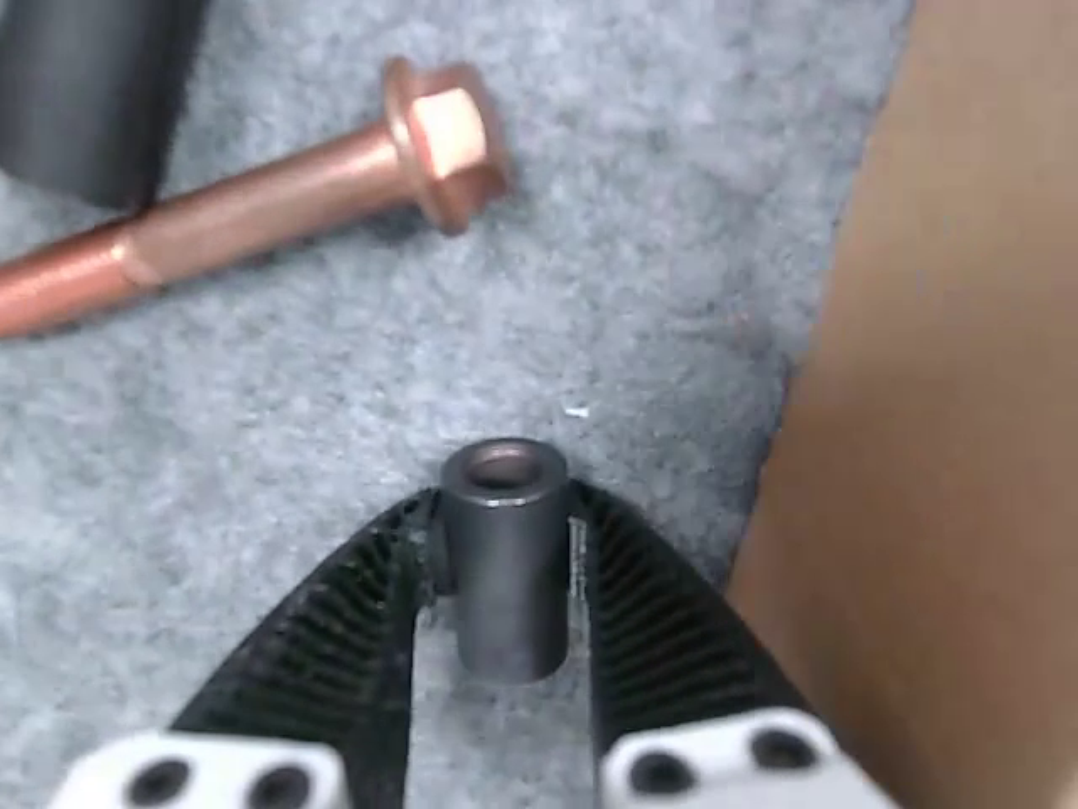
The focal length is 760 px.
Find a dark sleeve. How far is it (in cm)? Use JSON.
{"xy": [507, 582], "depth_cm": 10.7}
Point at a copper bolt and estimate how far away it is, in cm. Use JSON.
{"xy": [255, 203], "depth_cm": 9.2}
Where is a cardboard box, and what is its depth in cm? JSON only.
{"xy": [960, 423], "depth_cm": 7.1}
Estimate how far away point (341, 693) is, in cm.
8.8
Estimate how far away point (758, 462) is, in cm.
11.5
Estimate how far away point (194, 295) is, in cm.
10.3
